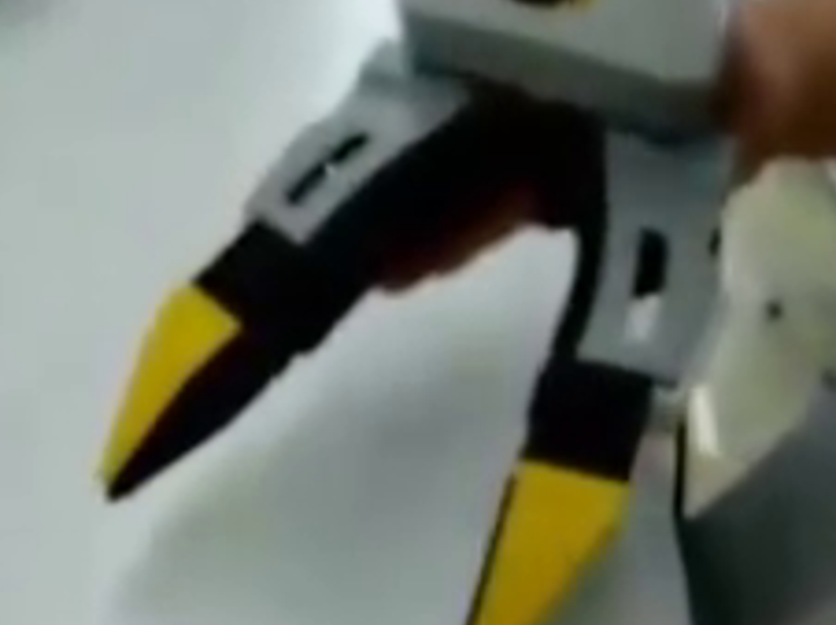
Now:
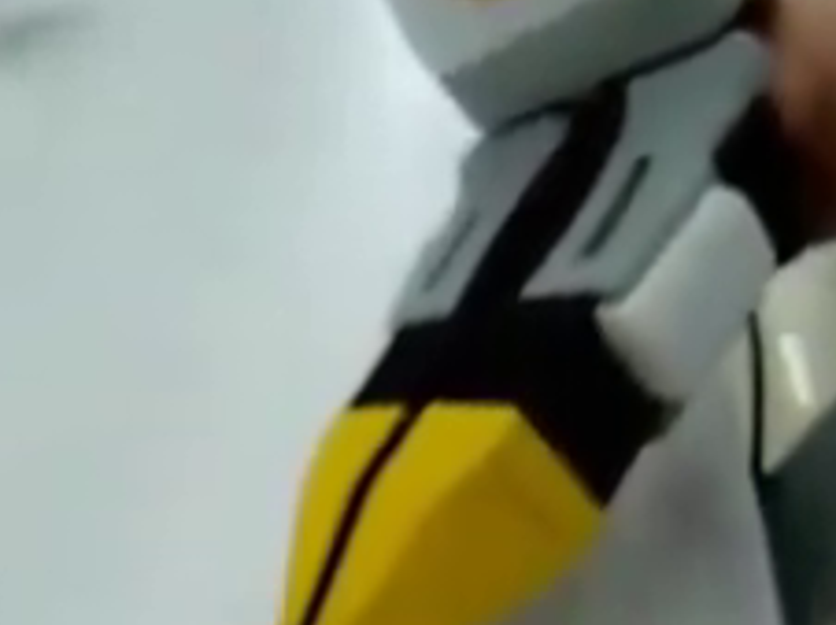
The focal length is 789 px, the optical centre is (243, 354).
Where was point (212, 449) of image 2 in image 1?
hidden
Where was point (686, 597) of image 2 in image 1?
out of view
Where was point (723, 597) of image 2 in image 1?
out of view
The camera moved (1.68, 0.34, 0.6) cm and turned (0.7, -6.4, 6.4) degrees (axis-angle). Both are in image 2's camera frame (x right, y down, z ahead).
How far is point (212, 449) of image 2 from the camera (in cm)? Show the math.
Match in image 1: hidden, so can't triangulate
Estimated depth ~ 20.6 cm
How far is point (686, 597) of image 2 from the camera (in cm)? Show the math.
Match in image 1: out of view, so can't triangulate
Estimated depth ~ 15.0 cm
